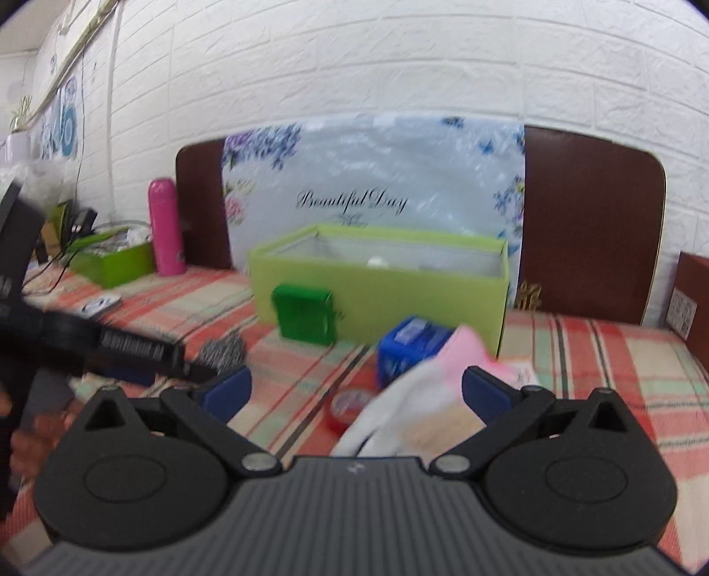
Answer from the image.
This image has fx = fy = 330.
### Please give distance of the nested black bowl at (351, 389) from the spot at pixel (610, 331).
no nested black bowl in view

### distance camera the spot at pixel (440, 353)
8.7 in

### Find a lime box and give the pixel.
(385, 288)

